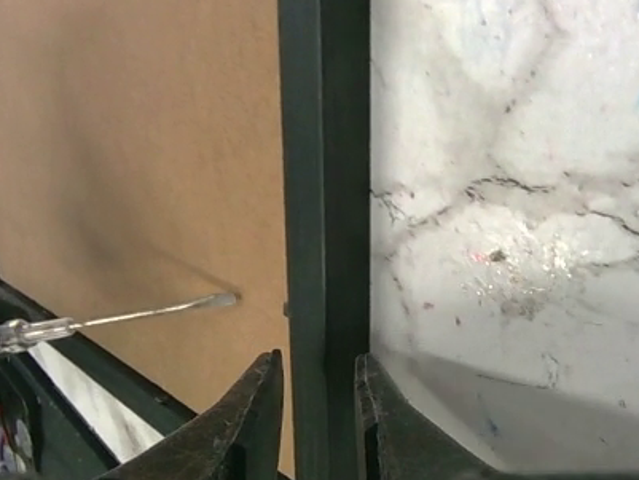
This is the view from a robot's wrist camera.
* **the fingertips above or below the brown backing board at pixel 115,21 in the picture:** below
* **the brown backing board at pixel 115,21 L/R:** left
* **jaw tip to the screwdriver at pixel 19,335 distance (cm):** 10.6
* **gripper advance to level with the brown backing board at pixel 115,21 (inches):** 4.9
